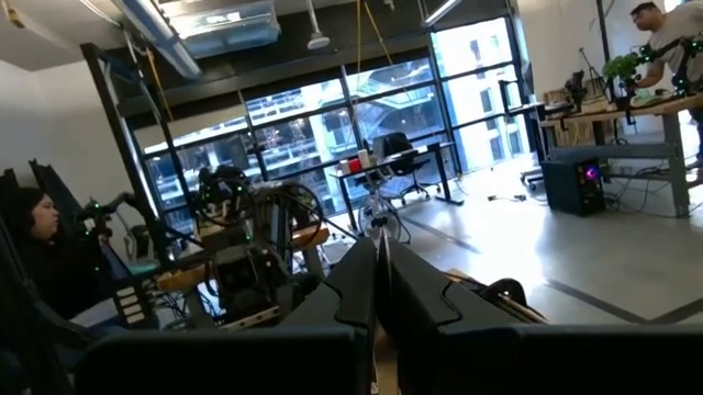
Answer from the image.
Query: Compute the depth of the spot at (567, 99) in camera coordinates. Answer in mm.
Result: 3441 mm
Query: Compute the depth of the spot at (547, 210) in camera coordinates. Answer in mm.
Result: 3423 mm
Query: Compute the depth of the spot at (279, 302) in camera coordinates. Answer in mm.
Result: 455 mm
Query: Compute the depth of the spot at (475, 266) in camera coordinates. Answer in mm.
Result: 2729 mm
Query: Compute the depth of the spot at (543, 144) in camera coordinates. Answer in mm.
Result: 3648 mm
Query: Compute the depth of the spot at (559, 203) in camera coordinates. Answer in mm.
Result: 3264 mm
